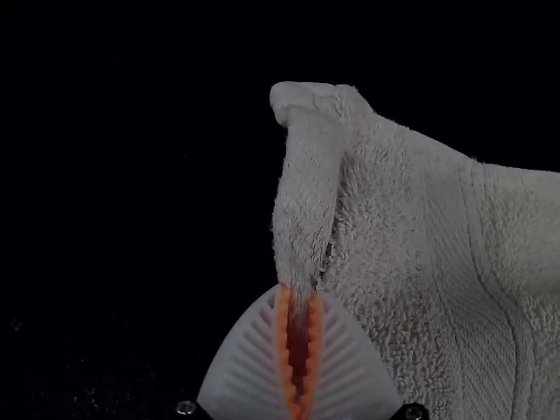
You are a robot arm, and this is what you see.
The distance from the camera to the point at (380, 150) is 15.8 cm.
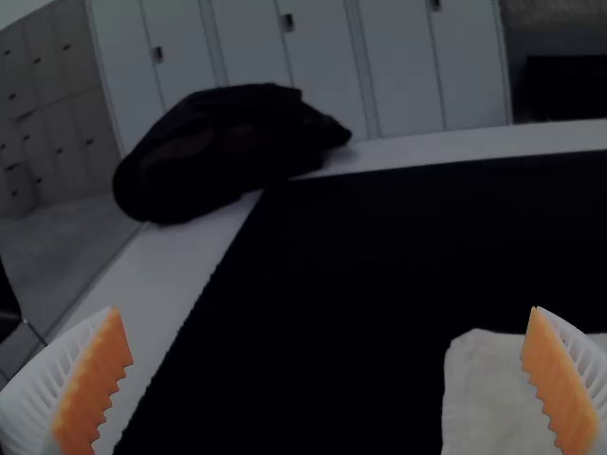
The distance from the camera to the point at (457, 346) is 42.6 cm.
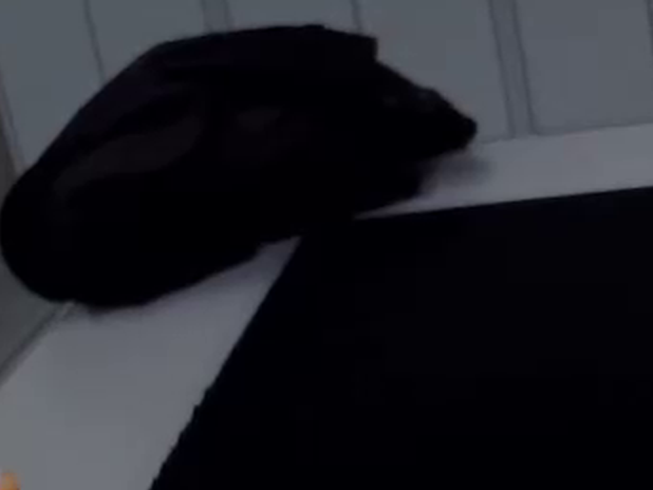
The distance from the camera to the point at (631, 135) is 104.7 cm.
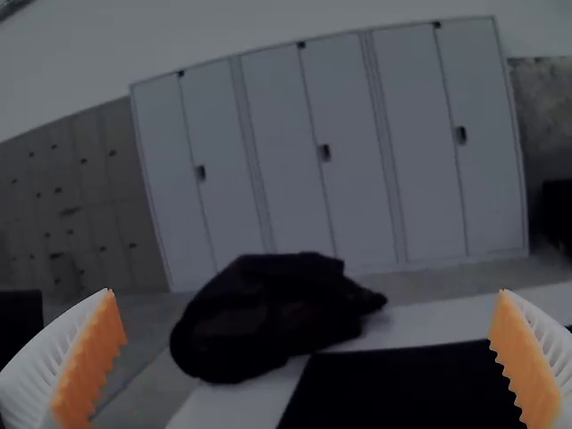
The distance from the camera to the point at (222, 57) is 341.1 cm.
